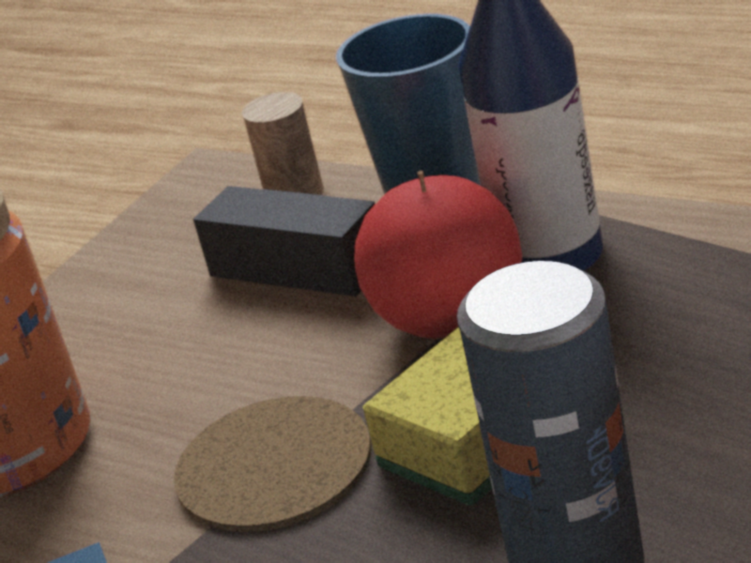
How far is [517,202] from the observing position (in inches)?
32.46

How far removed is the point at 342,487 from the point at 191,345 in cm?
16.3

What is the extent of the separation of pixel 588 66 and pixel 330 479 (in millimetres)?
1874

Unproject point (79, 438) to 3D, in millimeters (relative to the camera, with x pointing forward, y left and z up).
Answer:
(798, 141, -75)

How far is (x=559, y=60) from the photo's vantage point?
2.599 feet

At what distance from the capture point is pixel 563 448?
1.964 ft

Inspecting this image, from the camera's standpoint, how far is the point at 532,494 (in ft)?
2.010

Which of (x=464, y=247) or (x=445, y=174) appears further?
(x=445, y=174)

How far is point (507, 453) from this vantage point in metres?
0.608

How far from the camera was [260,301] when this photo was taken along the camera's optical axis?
88.7 centimetres

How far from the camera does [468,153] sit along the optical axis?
0.887 m

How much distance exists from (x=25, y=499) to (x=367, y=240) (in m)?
0.201

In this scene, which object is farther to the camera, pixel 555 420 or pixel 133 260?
pixel 133 260

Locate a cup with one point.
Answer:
(413, 100)

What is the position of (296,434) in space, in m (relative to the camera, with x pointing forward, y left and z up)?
(0.774, 0.037, -0.071)

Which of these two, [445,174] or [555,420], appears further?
[445,174]

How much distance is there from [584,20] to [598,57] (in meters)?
0.145

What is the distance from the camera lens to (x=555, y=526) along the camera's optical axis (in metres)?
0.619

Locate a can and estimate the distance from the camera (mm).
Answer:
[551,415], 590 mm
